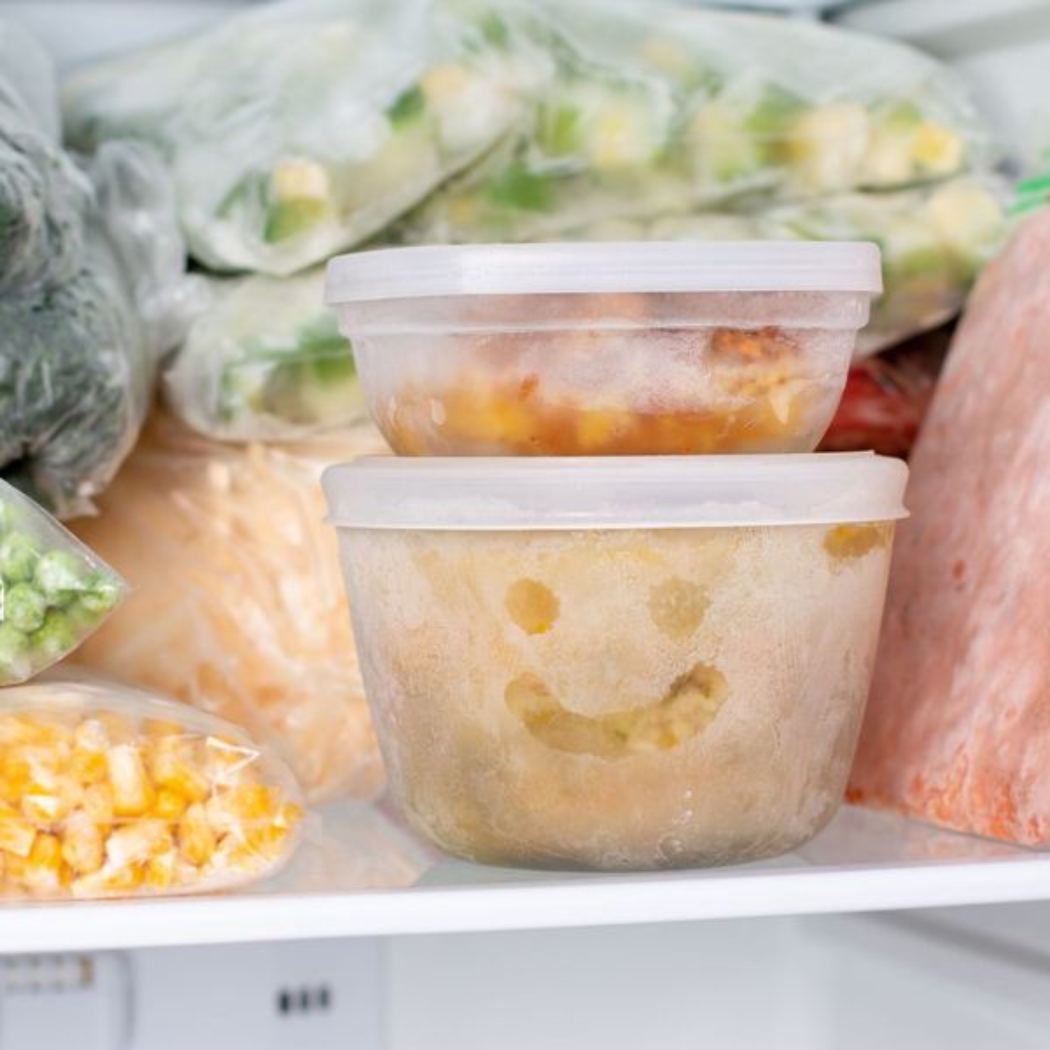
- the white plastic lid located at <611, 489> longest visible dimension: 4.9 in
